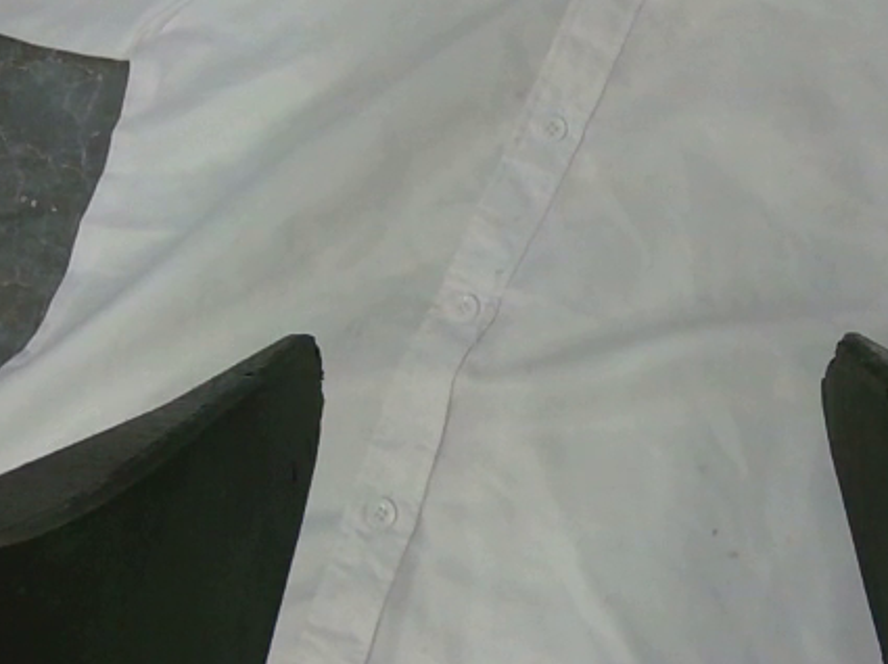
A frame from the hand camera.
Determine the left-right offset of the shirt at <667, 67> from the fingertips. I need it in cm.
right by 3.7 centimetres
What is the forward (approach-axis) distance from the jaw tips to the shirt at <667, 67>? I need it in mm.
212 millimetres
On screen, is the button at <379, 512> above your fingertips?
no
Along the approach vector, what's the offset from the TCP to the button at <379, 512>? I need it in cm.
6.0 centimetres
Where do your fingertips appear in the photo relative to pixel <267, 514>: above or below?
above
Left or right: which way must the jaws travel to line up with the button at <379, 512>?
left
